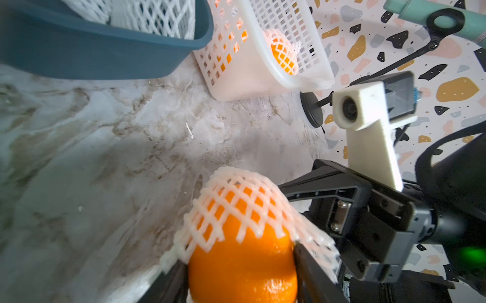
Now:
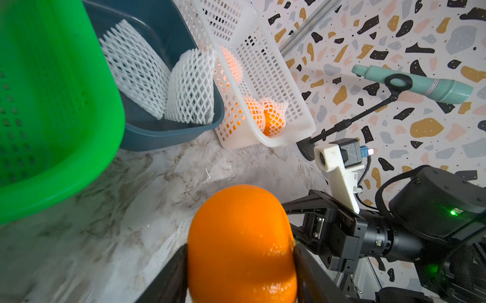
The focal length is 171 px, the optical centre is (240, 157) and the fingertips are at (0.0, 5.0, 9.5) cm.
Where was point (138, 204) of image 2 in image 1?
[57, 172]
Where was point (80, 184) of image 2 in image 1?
out of view
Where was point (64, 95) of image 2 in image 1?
out of view
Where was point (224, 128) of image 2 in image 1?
[213, 63]
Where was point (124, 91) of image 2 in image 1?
out of view
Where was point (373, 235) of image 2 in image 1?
[423, 223]
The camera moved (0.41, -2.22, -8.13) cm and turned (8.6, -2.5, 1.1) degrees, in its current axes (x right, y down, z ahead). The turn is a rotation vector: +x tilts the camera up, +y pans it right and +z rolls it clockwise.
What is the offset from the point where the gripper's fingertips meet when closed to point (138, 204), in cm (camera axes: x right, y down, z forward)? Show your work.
Match in image 1: (57, 172)
Lens distortion: small
Without the rotation = (57, 172) rotated by (-8.6, 2.5, -1.1) degrees = (68, 201)
Disparity in x = 68 - 138 = -70 px
Pixels from centre = 68 - 240 = -172 px
Depth = (focal length × move right - pixels from centre × move ahead) / disparity = (171 × 0.41 - (-172) × (-8.13)) / (-70) = (70.11 - 1398.36) / (-70) = -1328.25 / (-70) = 19.0 cm
Right of the camera ≈ -11.4 cm
Down from the camera ≈ 5.0 cm
From the fingertips = (right, down, depth) - fingertips = (-11.4, 5.0, 19.0) - (0.0, 5.0, 9.5) = (-11.4, 0.0, 9.5) cm
Would the fingertips close on that exact spot? no
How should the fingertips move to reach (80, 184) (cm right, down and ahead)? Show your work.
Match in image 1: out of view, so can't triangulate
Estimated depth ≈ 9.6 cm
Right of the camera = (x - centre x) × depth / focal length = (80 - 240) × 9.6 / 171 = -9.0 cm
Down from the camera = (y - centre y) × depth / focal length = (184 - 157) × 9.6 / 171 = 1.5 cm
From the fingertips = (right, down, depth) - fingertips = (-9.0, 1.5, 9.6) - (0.0, 5.0, 9.5) = (-9.0, -3.5, 0.1) cm
Would the fingertips close on that exact spot? no
